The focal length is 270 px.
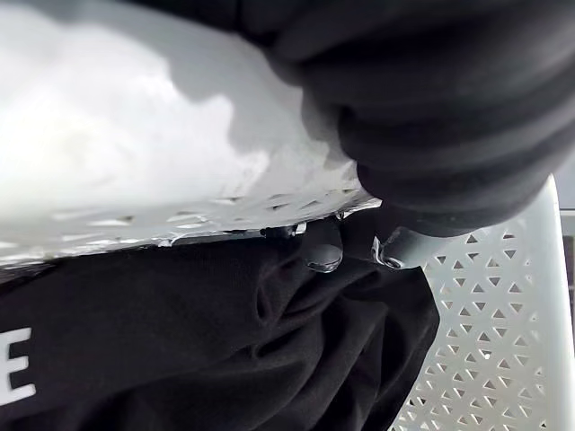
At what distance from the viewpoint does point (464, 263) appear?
147 millimetres

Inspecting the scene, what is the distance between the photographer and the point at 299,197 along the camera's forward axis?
76mm

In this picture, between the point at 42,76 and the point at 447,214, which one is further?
the point at 447,214

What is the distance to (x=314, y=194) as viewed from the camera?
76 mm

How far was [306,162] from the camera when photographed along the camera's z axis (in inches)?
2.51

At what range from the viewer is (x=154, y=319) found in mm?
82

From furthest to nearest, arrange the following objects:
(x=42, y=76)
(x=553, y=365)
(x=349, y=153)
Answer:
(x=553, y=365), (x=349, y=153), (x=42, y=76)

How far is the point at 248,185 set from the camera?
0.062m

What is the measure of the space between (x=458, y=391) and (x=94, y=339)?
0.623ft

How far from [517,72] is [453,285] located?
0.141m

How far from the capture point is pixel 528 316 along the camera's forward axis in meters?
0.127

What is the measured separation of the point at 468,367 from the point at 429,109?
16.7 centimetres

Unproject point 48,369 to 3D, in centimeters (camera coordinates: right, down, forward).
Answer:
(-6.4, 3.8, 7.0)

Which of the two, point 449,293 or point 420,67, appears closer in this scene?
point 420,67

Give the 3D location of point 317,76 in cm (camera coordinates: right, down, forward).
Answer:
(0.4, -2.8, 5.1)

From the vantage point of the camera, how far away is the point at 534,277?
12.3cm

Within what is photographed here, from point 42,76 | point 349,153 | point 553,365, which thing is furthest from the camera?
point 553,365

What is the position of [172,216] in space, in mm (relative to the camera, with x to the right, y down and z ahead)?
(-30, -2, 66)

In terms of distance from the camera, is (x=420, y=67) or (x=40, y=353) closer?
(x=420, y=67)

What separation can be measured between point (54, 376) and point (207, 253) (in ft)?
0.164

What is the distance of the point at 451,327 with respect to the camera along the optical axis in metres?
0.159

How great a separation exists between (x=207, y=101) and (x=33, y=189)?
1.19 inches

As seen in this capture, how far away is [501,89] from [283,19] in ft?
0.117
